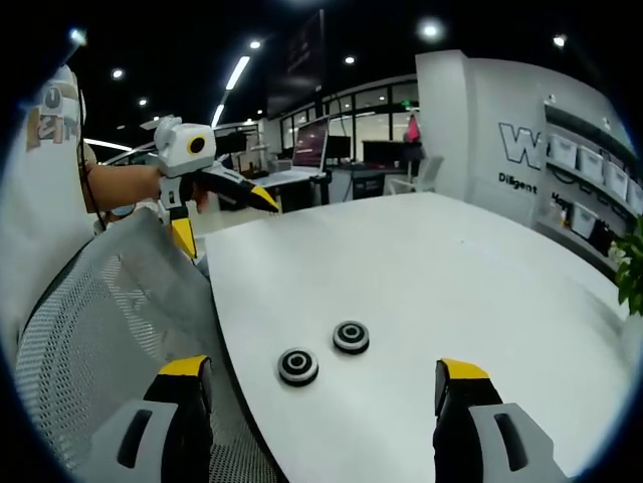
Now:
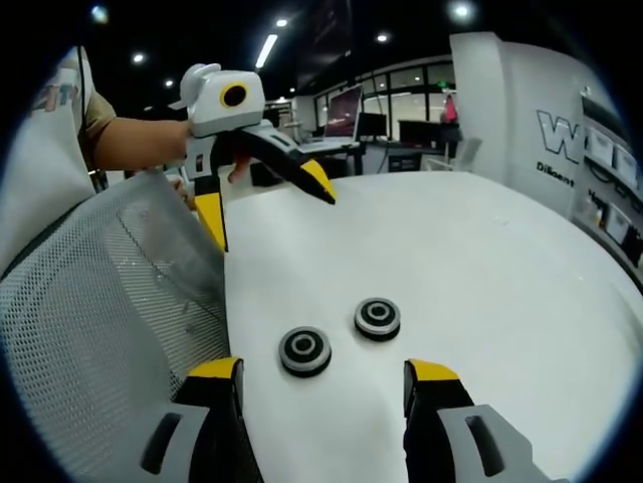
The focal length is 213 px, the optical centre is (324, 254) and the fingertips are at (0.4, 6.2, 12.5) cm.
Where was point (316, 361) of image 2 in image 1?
[307, 373]
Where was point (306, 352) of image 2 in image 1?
[300, 367]
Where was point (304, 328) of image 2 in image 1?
[297, 349]
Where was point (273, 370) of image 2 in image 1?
[273, 382]
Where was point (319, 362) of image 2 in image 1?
[311, 374]
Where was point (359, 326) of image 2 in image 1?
[337, 344]
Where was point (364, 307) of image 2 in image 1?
[340, 329]
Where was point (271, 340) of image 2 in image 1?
[270, 359]
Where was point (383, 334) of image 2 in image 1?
[356, 349]
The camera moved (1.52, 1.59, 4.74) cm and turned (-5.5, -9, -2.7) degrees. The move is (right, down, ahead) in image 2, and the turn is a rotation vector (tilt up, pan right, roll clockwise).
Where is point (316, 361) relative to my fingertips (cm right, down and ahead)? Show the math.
Same point in image 1: (307, 373)
Lens distortion: too large to triangulate
Depth by eye ~ 14.7 cm
Right of the camera ~ -0.6 cm
Down from the camera ~ 8.1 cm
Offset = (right, down, depth) - fingertips = (-0.6, 8.1, 14.7) - (0.4, 6.2, 12.5) = (-1.0, 1.9, 2.2) cm
Is that point where the fingertips would close? no
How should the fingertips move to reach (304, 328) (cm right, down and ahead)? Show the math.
Same point in image 1: (297, 349)
Lens distortion: too large to triangulate
Depth by eye ~ 17.3 cm
Right of the camera ~ -1.6 cm
Down from the camera ~ 6.3 cm
Offset = (right, down, depth) - fingertips = (-1.6, 6.3, 17.3) - (0.4, 6.2, 12.5) = (-2.0, 0.1, 4.8) cm
Is that point where the fingertips would close? no
